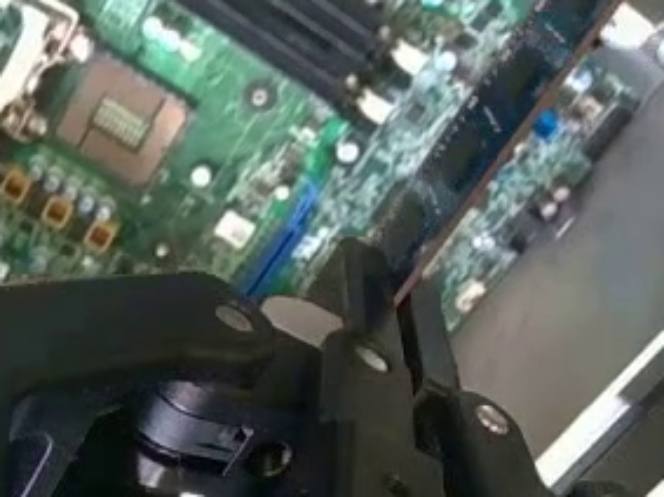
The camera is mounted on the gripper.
Measured horizontally, which side edge of the photo is a shorter distance from the processor chip at x=125, y=120: left or right? left
Where, left or right, would the motherboard at x=151, y=55 be in a top-bottom flipped copy of the picture? left
